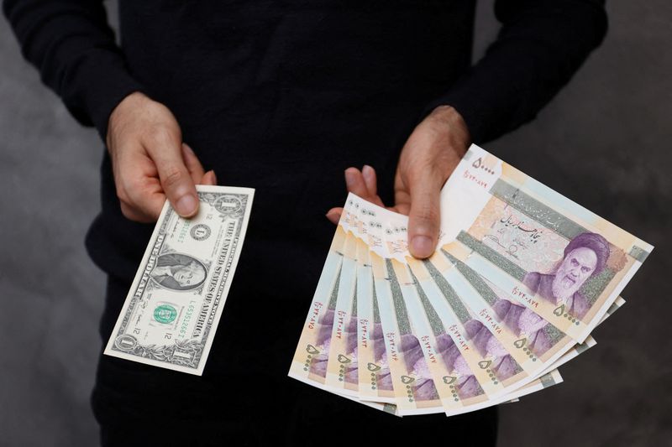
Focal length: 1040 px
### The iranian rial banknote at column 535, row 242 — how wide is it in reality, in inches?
3.4 inches

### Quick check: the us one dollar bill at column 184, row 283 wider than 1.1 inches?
yes

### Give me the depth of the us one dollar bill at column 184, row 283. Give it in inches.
29.5 inches

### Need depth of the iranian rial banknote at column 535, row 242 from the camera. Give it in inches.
29.6 inches

